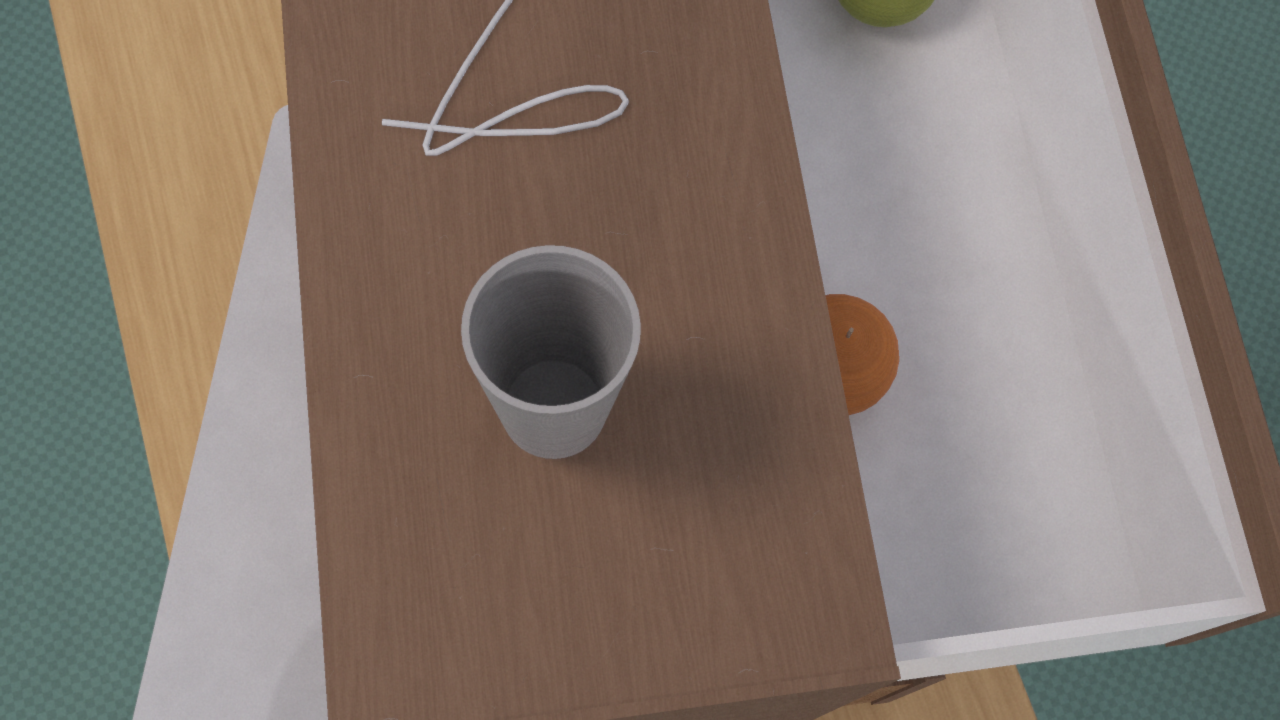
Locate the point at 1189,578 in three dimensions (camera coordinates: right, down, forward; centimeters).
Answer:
(29.0, 11.5, 73.2)

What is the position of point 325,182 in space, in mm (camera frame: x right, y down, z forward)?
(-155, -87, 683)

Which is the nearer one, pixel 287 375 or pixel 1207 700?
pixel 287 375

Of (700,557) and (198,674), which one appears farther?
(198,674)

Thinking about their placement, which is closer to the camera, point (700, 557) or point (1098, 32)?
point (700, 557)

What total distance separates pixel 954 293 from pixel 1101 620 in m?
0.248

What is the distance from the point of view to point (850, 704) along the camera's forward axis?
3.024ft

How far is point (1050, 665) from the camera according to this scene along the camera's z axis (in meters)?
1.860

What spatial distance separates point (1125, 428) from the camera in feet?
2.588

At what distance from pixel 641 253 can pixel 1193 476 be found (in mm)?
308

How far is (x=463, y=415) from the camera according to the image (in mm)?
648

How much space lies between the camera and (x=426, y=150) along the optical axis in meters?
0.688

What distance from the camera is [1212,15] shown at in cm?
220.7

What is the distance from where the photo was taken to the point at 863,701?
0.911 metres

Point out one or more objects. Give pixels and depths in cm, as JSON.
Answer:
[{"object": "cup", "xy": [551, 345], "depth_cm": 63.9}]

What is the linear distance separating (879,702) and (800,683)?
0.319m

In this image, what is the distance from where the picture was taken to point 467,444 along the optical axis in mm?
644
